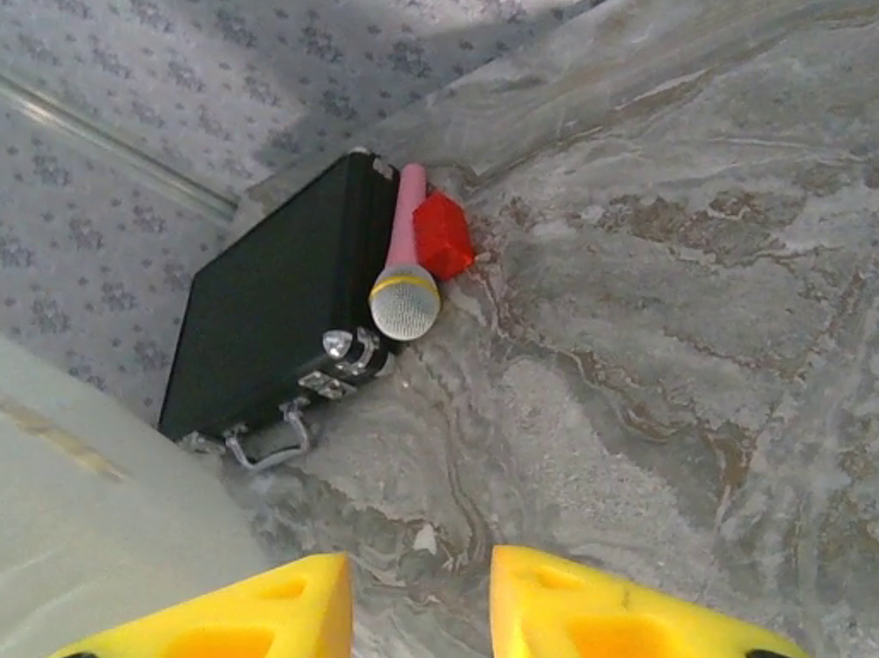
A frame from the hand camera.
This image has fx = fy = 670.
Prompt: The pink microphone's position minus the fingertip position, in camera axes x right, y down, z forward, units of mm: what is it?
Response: (-7, -54, 386)

